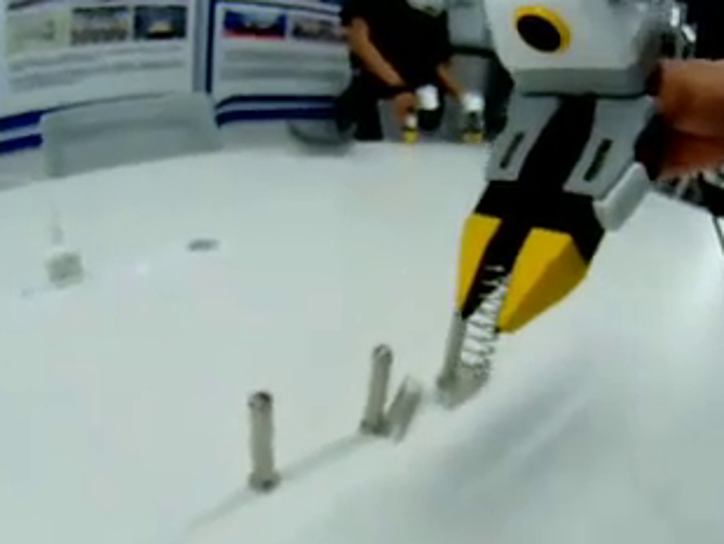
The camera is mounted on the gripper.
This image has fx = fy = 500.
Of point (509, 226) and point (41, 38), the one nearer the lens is point (509, 226).
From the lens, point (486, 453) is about 11.1 inches away.
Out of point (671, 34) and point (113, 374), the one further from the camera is point (671, 34).
